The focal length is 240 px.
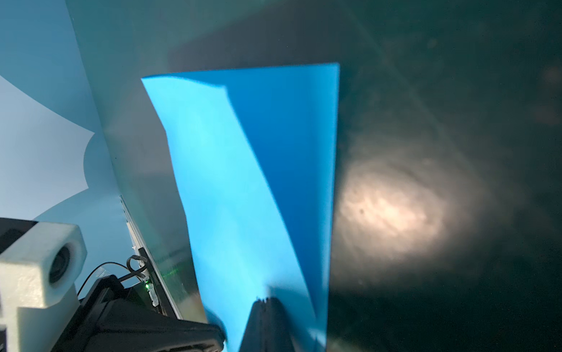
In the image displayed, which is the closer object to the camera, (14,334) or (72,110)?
(14,334)

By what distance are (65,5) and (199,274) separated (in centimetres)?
56.1

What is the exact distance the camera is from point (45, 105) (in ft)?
1.475

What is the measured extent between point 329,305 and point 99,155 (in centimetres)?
64.8

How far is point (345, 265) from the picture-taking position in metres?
0.059

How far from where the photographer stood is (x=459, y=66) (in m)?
0.034

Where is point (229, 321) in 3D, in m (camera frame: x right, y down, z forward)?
(-0.029, 0.076, 0.134)

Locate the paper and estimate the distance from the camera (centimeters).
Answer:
[231,198], 8.9 centimeters

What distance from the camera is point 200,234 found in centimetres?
13.2

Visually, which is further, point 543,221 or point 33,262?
point 33,262

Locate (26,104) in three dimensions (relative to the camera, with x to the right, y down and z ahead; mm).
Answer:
(-496, -130, 431)

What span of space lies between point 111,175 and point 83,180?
0.191ft

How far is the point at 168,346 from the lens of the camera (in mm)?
142

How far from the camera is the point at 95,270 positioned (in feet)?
2.051

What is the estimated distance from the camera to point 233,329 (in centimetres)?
13.4

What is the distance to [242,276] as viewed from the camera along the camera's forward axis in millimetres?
103

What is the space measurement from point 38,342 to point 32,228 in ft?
0.182

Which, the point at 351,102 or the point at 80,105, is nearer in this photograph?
the point at 351,102
